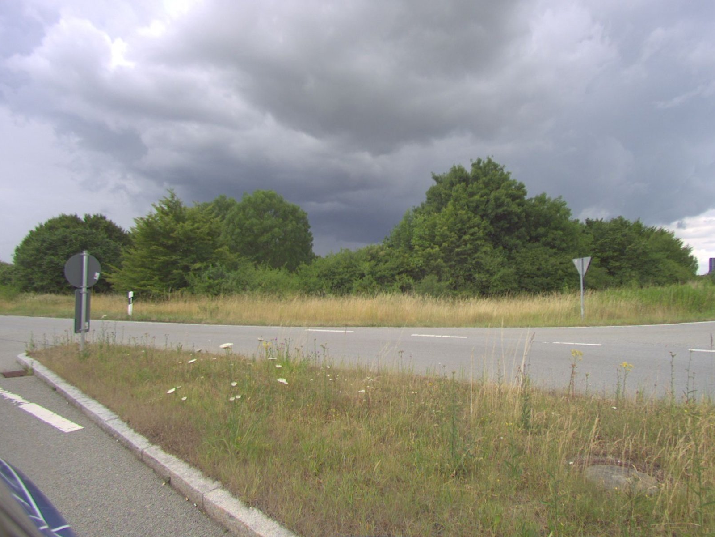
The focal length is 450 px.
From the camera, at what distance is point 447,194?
31309 mm

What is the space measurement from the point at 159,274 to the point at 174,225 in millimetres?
4775

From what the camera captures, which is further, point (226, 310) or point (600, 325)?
point (226, 310)

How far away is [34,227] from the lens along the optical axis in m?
47.8

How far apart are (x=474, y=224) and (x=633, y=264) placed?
14.5 meters

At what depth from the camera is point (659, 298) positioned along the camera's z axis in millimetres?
19082

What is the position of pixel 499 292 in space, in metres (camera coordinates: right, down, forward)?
(8.55, 1.42, 26.37)

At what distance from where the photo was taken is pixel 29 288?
37.2 meters

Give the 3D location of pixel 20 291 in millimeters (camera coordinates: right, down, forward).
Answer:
(-27508, 1849, 37795)

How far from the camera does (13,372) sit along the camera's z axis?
6857 mm

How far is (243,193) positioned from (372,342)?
26.0 m

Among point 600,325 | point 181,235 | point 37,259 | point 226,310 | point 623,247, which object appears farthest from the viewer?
point 37,259

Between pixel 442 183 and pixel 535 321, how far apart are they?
69.5 feet

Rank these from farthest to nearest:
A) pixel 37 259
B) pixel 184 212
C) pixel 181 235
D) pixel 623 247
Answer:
1. pixel 37 259
2. pixel 623 247
3. pixel 184 212
4. pixel 181 235

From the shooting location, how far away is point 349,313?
55.9 feet

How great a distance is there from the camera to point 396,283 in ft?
87.5

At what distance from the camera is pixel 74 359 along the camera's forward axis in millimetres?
7041

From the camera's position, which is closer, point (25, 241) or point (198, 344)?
point (198, 344)

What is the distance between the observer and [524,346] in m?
9.46

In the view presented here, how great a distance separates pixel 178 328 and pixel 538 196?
88.1 feet

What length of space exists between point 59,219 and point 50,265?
1402 centimetres

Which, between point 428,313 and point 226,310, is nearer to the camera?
point 428,313

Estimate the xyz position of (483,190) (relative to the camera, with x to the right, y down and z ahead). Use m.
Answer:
(8.66, -5.20, 30.18)
